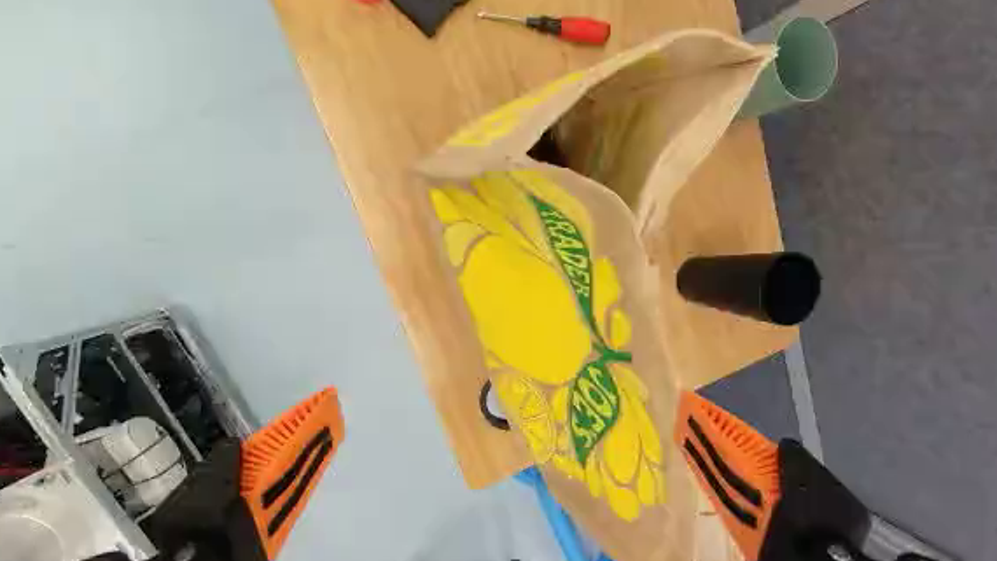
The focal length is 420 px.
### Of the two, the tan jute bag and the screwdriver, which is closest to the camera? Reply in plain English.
Going with the tan jute bag.

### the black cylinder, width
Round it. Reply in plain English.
I'd put it at 3 in.

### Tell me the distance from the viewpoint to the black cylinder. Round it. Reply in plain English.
It's 21 in away.

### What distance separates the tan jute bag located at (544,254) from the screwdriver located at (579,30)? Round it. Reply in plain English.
I get 14 in.

